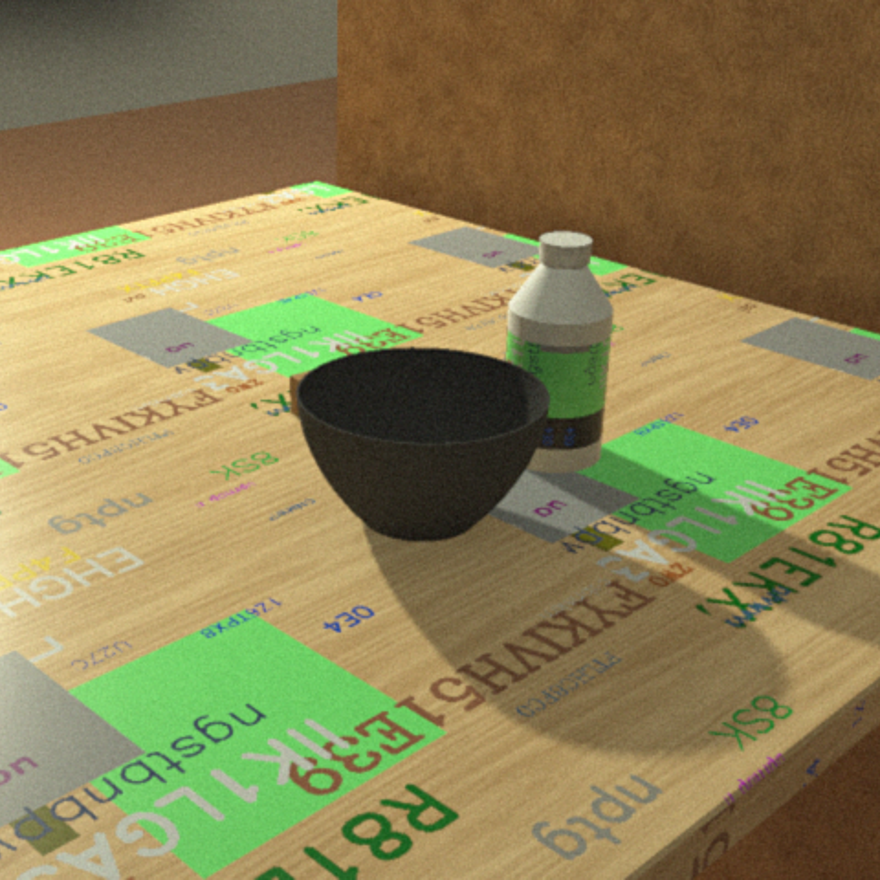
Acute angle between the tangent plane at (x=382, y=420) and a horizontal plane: 62°
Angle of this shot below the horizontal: 25°
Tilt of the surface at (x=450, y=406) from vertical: 23°
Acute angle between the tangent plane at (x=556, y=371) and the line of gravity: 0°
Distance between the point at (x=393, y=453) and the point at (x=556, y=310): 16.1 cm
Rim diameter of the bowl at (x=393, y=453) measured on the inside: 13.4 cm
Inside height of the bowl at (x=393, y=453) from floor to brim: 7.0 cm
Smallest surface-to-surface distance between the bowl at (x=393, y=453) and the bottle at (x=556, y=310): 2.1 cm
